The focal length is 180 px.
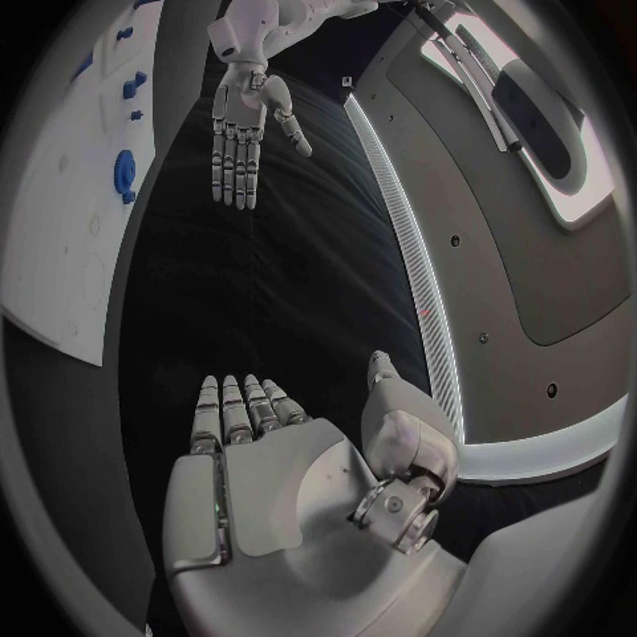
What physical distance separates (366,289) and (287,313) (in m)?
0.529

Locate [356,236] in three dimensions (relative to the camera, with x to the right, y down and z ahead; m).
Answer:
(0.267, -0.402, 1.066)

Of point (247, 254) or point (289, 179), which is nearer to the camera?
point (247, 254)

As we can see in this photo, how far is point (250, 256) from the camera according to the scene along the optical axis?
2.105ft

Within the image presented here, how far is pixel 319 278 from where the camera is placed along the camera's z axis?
812 millimetres

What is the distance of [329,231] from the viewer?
93.6 centimetres

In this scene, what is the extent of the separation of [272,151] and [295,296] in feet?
2.381

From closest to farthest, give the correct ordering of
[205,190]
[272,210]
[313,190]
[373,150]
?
[205,190] < [272,210] < [313,190] < [373,150]

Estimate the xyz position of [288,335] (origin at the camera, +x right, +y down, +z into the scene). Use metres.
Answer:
(-0.093, 0.057, 0.632)

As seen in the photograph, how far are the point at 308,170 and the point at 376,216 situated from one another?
643 mm

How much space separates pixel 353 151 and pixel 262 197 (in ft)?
4.214

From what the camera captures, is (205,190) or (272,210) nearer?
(205,190)

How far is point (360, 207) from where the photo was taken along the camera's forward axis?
1199 mm

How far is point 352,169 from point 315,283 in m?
1.086

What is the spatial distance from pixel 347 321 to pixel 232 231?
59.6 cm

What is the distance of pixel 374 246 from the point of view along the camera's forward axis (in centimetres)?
115.9

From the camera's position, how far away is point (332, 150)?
121.0cm

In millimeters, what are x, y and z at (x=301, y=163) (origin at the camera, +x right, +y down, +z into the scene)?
(-79, -760, 951)

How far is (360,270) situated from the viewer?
1.001 meters

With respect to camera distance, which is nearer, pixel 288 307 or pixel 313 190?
pixel 288 307

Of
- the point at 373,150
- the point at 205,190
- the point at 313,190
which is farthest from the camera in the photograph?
the point at 373,150

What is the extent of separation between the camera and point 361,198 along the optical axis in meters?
1.253

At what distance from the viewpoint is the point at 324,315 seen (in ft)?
2.544
